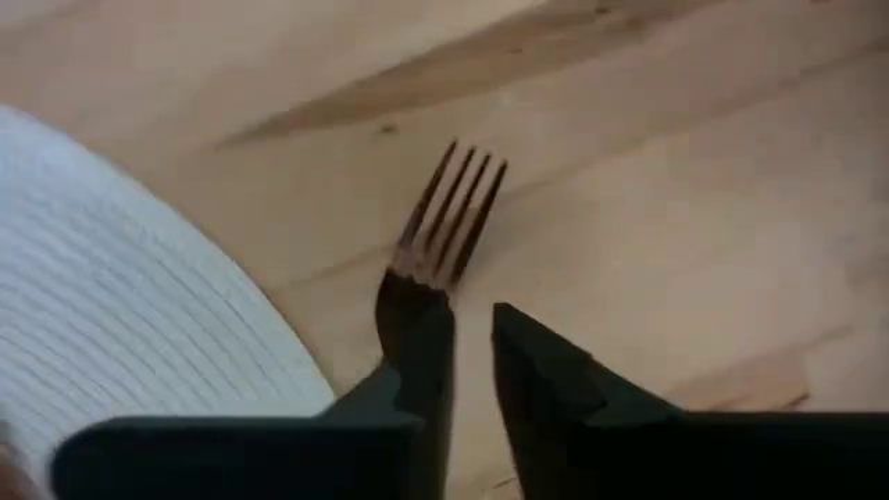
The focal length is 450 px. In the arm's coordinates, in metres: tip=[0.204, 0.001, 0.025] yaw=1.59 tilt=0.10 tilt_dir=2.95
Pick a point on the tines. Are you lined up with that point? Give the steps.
Tines: pixel (452, 209)
Spot straight below the gripper: (475, 279)
Gap right in the picture ≈ -0.007 m
Gap up in the picture ≈ 0.022 m
Picture right, in the arm's axes = (cos(yaw), sin(yaw)) = (cos(1.59), sin(1.59)) = (-0.019, 1.000)
Picture up, in the arm's axes = (-sin(yaw), cos(yaw)) = (-1.000, -0.019)
Move = gap right * picture right + gap up * picture up = -0.007 * (-0.019, 1.000) + 0.022 * (-1.000, -0.019) = (-0.022, -0.007) m
New position = tip + move = (0.204, 0.001) + (-0.022, -0.007) = (0.182, -0.006) m
Distance to move = sqrt((-0.022)^2 + (-0.007)^2) = 0.023 m
Lined up (within 0.02 m)? 0.023 >= 0.02, so no
